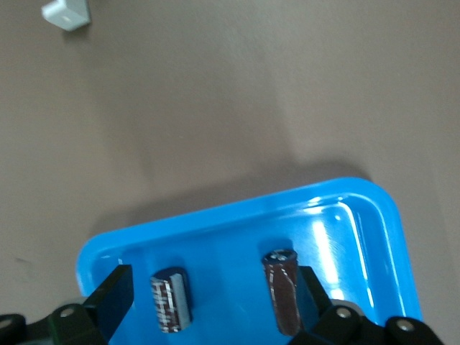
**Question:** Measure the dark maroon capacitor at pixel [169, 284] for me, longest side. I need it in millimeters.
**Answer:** 52

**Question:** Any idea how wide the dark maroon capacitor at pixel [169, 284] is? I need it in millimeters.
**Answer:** 29

